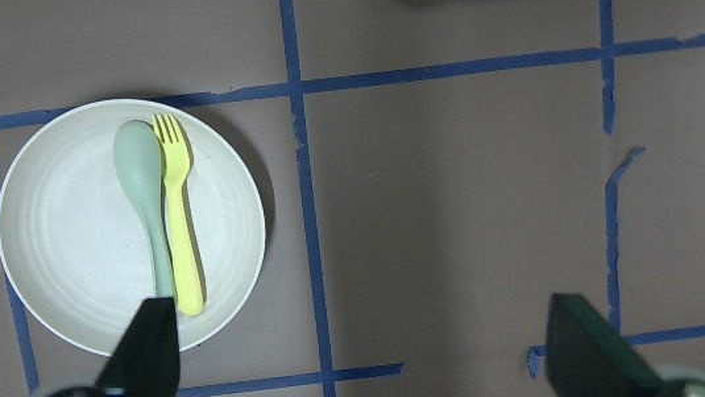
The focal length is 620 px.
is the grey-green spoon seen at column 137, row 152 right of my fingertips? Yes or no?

no

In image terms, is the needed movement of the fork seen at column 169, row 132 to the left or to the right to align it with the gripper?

right

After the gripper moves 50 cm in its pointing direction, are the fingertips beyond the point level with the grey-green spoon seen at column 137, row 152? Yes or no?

yes

